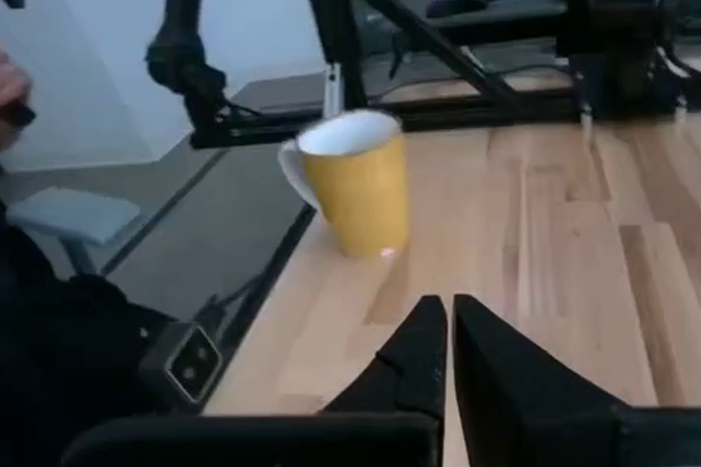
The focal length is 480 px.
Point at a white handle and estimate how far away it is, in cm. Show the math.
Position in the image: (290, 156)
Opposite edges: (284, 143), (305, 202)
Size in pixels = sqrt((305 - 284)^2 + (202 - 143)^2) = 63 px
Real size: about 5.9 cm
Distance = focal length * real size / size in pixels = 480 * 5.9 / 63 = 45.0 cm
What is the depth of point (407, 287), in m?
0.428
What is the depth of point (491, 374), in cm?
7.0
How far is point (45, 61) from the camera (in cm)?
259.5
